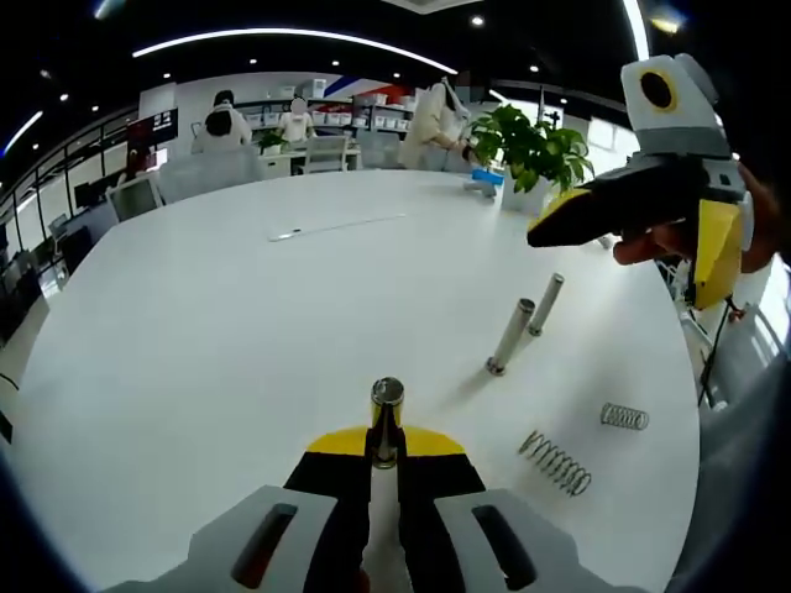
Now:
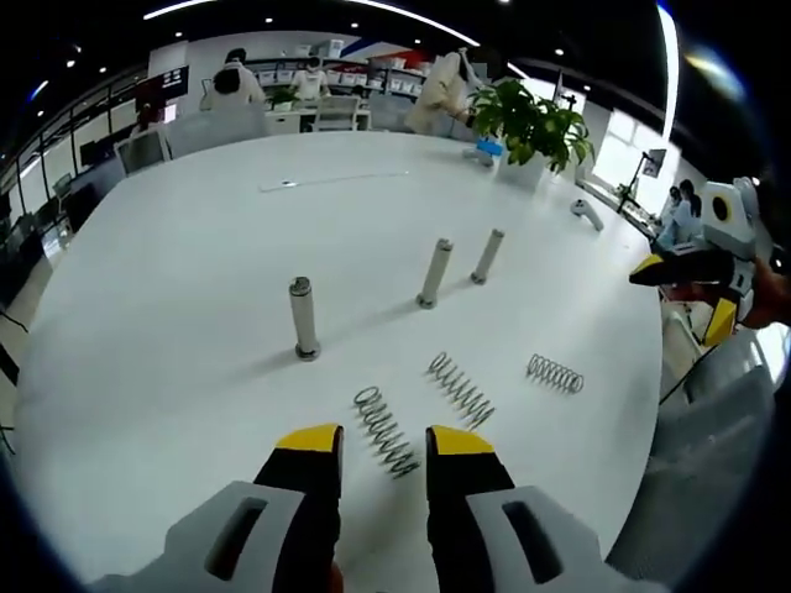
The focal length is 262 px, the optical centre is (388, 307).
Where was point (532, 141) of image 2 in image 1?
[535, 166]
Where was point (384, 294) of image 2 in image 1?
[449, 366]
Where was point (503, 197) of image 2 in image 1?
[512, 228]
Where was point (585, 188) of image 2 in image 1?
hidden
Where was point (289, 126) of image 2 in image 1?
[280, 170]
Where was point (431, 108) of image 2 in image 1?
[425, 142]
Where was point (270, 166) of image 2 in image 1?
[271, 211]
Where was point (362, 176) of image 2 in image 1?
[376, 219]
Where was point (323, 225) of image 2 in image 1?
[351, 281]
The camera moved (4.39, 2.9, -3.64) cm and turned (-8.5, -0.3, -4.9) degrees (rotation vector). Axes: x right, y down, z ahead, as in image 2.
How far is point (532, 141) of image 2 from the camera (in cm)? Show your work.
Same point in image 1: (535, 166)
Lens distortion: too large to triangulate
Estimated depth ≈ 53.0 cm
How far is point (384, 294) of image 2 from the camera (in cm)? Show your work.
Same point in image 1: (449, 366)
Lens distortion: small
Without the rotation = (449, 366) rotated by (8.5, 0.3, 4.9) degrees = (446, 331)
Disparity in x = 446 − 384 = 62 px
Pixels from centre = 446 − 388 = 58 px
Depth = (focal length × move right − pixels from centre × move ahead) / disparity = (262 × 4.39 − 58 × (-3.64)) / 62 = (1150.18 − (-211.12)) / 62 = 1361.3 / 62 = 22.0 cm
